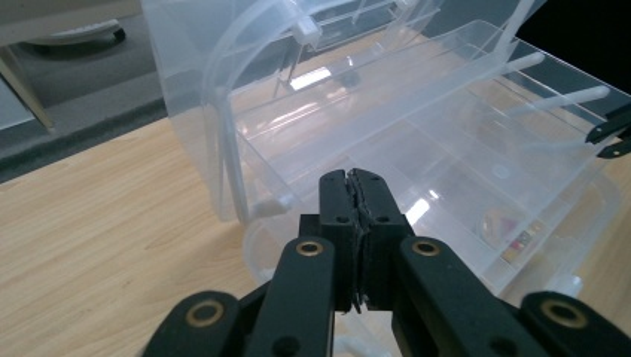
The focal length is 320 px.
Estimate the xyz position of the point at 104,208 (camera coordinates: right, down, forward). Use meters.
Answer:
(-0.242, 0.035, 0.367)

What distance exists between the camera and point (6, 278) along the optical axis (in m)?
0.311

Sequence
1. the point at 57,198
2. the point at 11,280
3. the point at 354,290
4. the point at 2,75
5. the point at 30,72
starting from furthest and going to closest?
the point at 30,72 → the point at 2,75 → the point at 57,198 → the point at 11,280 → the point at 354,290

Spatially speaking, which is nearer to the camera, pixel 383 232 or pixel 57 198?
pixel 383 232

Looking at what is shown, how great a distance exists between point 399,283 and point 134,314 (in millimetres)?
309

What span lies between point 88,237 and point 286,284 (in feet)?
1.216

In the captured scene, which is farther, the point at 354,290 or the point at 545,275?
the point at 545,275

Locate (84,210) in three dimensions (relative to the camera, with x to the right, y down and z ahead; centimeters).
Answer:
(-26.3, 3.6, 36.3)

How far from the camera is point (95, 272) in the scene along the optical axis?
0.320m

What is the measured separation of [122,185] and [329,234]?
388 millimetres

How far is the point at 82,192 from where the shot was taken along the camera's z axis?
0.378 metres

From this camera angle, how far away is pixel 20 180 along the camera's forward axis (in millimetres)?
384

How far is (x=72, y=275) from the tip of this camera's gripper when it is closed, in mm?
335

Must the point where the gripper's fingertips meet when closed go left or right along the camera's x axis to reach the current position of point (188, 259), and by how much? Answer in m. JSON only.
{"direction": "left", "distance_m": 0.143}

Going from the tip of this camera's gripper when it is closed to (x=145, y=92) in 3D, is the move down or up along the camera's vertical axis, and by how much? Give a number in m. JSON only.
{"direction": "up", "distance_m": 0.381}

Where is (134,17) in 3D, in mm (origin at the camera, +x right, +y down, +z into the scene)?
(-1016, -905, 1793)

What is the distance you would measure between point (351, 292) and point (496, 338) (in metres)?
0.039

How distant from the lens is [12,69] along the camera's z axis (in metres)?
1.129

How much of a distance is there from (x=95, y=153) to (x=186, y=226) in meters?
0.176

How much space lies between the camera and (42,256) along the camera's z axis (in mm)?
327

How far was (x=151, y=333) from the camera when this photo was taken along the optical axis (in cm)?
29.0

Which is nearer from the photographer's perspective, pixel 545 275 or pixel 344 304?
pixel 344 304

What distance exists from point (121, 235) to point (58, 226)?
0.231 ft

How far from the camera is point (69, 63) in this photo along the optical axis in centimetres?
149.4

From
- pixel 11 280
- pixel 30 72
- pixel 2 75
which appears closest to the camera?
pixel 11 280

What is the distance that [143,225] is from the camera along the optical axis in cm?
35.7

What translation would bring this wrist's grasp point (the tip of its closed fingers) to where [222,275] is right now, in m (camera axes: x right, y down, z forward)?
(-0.105, 0.091, 0.214)
